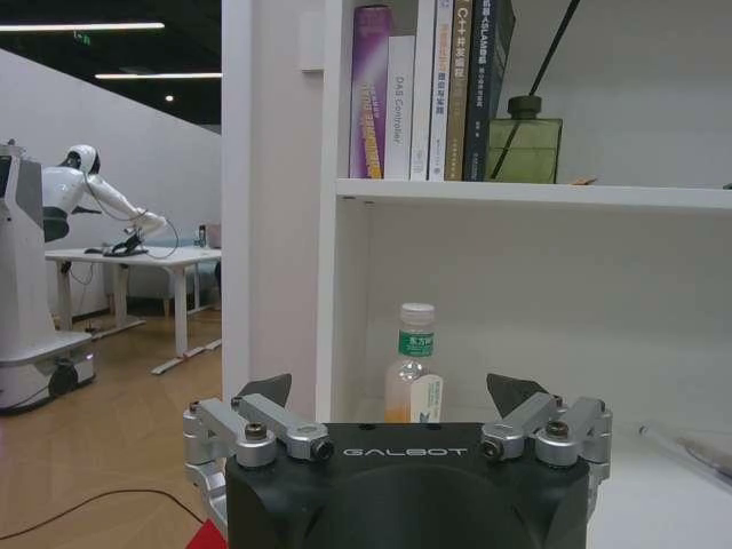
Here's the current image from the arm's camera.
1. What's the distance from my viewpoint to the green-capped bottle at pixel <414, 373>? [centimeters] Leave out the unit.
51.6
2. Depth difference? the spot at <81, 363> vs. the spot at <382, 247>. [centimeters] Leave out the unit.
185.9
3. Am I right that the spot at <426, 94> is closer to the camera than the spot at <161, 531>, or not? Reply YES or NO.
YES.
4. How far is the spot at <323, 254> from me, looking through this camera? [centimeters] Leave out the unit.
50.5
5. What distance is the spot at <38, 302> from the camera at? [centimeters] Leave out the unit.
231.9
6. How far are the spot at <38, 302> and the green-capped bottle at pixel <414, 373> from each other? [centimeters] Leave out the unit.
252.8
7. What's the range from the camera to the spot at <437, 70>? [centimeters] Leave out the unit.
50.8
